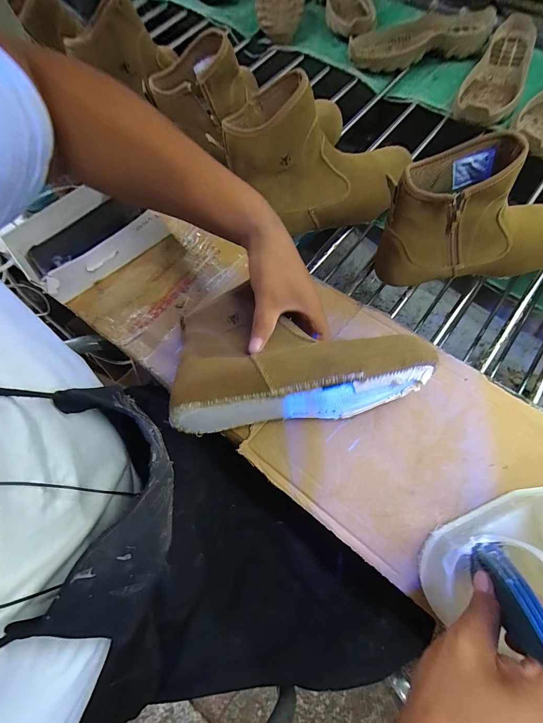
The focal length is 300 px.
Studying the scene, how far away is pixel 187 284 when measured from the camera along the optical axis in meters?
0.449

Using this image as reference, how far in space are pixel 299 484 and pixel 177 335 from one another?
249 mm

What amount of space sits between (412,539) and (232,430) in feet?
0.731

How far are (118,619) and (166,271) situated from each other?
16.03 inches

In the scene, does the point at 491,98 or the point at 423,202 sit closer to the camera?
the point at 423,202

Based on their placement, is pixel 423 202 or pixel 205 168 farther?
pixel 423 202

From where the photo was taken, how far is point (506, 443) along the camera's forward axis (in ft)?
0.941

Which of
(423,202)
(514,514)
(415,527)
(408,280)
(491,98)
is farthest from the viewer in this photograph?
(491,98)

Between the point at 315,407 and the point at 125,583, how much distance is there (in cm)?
21.0

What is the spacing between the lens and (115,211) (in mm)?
481

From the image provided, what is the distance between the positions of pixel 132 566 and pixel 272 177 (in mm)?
466

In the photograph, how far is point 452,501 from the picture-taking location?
10.67 inches

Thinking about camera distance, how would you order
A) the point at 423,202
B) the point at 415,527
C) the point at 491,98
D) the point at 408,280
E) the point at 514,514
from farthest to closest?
the point at 491,98, the point at 408,280, the point at 423,202, the point at 415,527, the point at 514,514

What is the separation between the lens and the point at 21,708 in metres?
0.155

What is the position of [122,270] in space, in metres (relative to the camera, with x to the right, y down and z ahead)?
(-0.207, -0.122, 0.466)

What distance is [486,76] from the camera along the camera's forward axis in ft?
1.980

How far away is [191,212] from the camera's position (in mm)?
312

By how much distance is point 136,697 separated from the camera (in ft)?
1.028

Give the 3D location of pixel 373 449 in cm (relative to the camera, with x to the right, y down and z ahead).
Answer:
(11.6, 10.2, 31.0)

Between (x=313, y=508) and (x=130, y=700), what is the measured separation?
1.033 ft

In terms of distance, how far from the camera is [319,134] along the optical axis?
410 mm

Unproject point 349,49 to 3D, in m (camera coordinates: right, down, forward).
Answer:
(0.166, -0.621, 0.672)

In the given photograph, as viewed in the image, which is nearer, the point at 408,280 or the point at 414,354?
the point at 414,354
